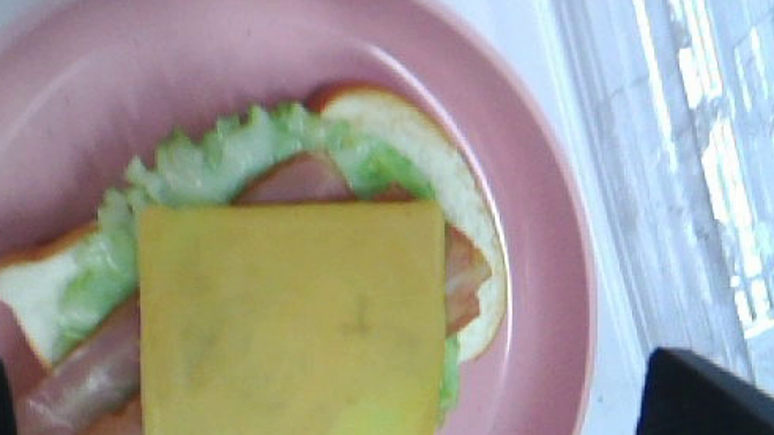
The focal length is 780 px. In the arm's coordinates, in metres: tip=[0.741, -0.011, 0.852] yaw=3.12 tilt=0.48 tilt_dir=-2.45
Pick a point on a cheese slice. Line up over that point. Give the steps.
Cheese slice: pixel (292, 320)
Going straight down, the gripper lands at: (202, 310)
Offset right in the image ≈ 0.024 m
Offset up in the image ≈ -0.004 m
Image right, in the arm's axes = (cos(yaw), sin(yaw)) = (cos(3.12), sin(3.12)) = (-1.000, 0.022)
Image up, in the arm's axes = (-sin(yaw), cos(yaw)) = (-0.022, -1.000)
Move = offset right · image right + offset up · image up = 0.024 · (-1.000, 0.022) + (-0.004) · (-0.022, -1.000) = (-0.024, 0.005) m
Target = tip + move = (0.741, -0.011) + (-0.024, 0.005) = (0.717, -0.006) m
Distance to move = √((-0.024)² + 0.005²) = 0.025 m
Lined up before moving (within 0.02 m)? 0.025 ≥ 0.02, so no
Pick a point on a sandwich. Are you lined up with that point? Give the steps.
Sandwich: pixel (352, 144)
Going straight down, the gripper lands at: (202, 310)
Offset right in the image ≈ 0.043 m
Offset up in the image ≈ 0.043 m
Image right, in the arm's axes = (cos(yaw), sin(yaw)) = (cos(3.12), sin(3.12)) = (-1.000, 0.022)
Image up, in the arm's axes = (-sin(yaw), cos(yaw)) = (-0.022, -1.000)
Move = offset right · image right + offset up · image up = 0.043 · (-1.000, 0.022) + 0.043 · (-0.022, -1.000) = (-0.044, -0.042) m
Target = tip + move = (0.741, -0.011) + (-0.044, -0.042) = (0.697, -0.053) m
Distance to move = √((-0.044)² + (-0.042)²) = 0.061 m
Lined up (within 0.02 m)? 0.061 ≥ 0.02, so no
